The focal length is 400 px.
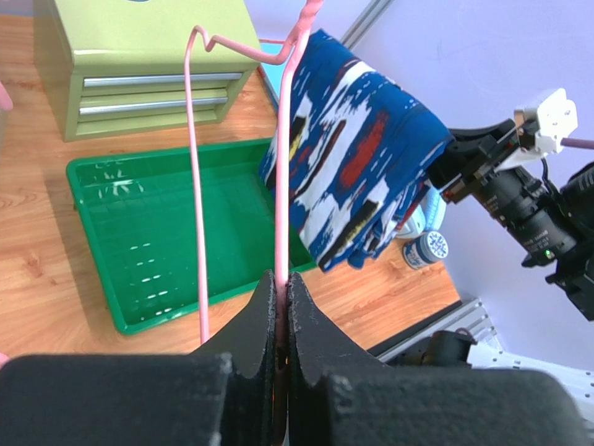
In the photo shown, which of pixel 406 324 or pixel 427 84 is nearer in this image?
pixel 406 324

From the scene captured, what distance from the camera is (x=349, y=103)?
50.0 centimetres

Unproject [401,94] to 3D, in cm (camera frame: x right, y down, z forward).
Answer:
(12.3, -15.2, 47.9)

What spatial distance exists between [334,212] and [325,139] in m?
0.099

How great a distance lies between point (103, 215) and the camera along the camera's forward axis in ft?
1.904

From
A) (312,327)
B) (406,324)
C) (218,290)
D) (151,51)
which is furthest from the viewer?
(406,324)

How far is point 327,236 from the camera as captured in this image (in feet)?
1.823

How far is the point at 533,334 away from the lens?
2.842ft

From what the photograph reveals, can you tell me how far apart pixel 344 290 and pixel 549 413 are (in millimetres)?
740

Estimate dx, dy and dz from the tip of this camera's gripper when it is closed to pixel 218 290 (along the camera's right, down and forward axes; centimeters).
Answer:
(-11.8, 8.6, 47.8)

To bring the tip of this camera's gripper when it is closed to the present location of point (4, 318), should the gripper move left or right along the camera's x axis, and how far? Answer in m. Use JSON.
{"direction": "left", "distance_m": 0.350}

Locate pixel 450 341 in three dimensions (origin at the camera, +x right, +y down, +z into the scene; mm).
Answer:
(247, 190, 650)

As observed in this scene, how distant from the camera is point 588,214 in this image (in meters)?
0.381

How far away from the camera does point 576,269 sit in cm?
41.1

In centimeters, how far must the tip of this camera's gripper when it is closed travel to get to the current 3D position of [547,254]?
37.5

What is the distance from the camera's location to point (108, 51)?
18.77 inches

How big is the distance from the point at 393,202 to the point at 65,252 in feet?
1.444

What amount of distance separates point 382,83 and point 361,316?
0.436 metres

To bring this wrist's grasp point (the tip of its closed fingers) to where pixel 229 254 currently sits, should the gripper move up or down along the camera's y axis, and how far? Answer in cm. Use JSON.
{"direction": "down", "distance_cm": 3.2}

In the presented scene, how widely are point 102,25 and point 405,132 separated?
1.267ft

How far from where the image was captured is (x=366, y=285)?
79.3cm

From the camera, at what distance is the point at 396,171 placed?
48.0 centimetres

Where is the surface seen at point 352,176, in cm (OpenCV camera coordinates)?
(7.2, -5.9, 51.9)

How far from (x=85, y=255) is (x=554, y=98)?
1.890 ft

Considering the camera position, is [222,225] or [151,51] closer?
[151,51]

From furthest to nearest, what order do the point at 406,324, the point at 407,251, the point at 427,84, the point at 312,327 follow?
the point at 427,84, the point at 407,251, the point at 406,324, the point at 312,327

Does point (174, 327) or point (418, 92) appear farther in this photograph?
point (418, 92)
